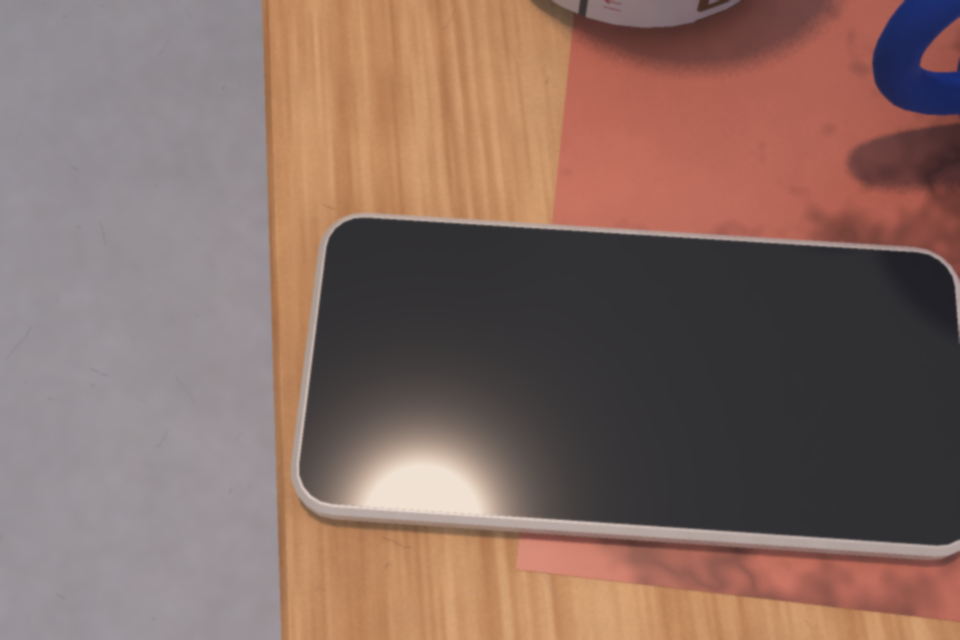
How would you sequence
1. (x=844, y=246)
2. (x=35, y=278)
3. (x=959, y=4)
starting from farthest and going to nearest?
(x=35, y=278)
(x=844, y=246)
(x=959, y=4)

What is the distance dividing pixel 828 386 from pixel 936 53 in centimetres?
10.1

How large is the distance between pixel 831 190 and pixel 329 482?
0.462 feet

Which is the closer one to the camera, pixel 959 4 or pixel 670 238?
pixel 959 4

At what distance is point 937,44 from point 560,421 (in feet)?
0.473

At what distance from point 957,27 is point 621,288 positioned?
12.0 centimetres

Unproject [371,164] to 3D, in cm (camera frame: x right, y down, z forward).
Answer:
(-2.7, -3.9, 29.2)

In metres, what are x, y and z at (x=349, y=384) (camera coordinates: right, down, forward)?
(-0.029, 0.014, 0.263)

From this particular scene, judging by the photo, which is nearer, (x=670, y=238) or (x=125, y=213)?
(x=670, y=238)

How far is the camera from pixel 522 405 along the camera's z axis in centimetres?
26.1

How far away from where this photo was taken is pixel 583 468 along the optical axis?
10.07 inches

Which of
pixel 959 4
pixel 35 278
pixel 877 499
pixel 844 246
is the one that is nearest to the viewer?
pixel 959 4

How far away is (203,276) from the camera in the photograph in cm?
104.6

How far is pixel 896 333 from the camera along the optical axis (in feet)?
0.876

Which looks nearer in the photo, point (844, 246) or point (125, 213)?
point (844, 246)

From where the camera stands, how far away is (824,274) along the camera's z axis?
27.2 cm

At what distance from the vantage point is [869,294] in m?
0.270

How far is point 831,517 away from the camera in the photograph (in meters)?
0.252

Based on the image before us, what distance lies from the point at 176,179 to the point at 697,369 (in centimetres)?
89.0

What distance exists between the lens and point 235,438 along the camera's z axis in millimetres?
994

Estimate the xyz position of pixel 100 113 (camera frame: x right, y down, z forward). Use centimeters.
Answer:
(-35.6, -19.4, 110.4)

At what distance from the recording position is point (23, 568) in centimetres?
95.5

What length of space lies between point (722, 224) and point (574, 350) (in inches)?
2.05
